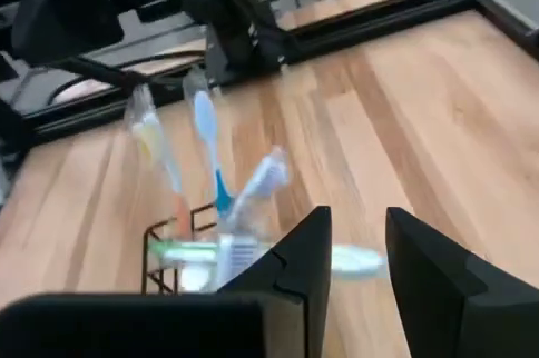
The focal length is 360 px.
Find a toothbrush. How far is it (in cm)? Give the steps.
Location: (206, 119)
Opposite edges: (200, 90), (224, 213)
Span in the image = sqrt((224 - 200)^2 + (213 - 90)^2) = 125 px
Physical span ≈ 8.8 cm
Distance = focal length * physical span / span in the image = 360 * 8.8 / 125 = 25.3 cm
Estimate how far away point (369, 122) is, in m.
0.45
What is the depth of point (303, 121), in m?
0.47
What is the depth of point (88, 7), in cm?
20.3
